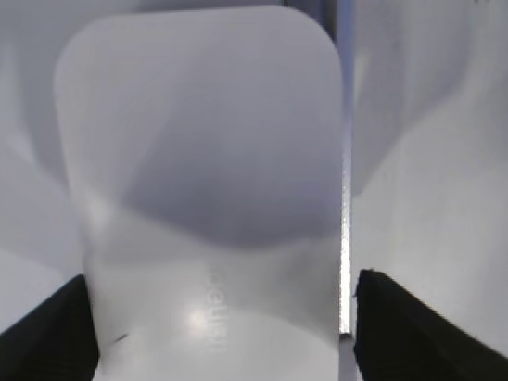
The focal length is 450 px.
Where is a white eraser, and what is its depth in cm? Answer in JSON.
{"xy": [202, 185], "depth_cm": 10.0}
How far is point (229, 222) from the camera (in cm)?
10.3
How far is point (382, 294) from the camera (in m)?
0.10
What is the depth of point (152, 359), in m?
0.12
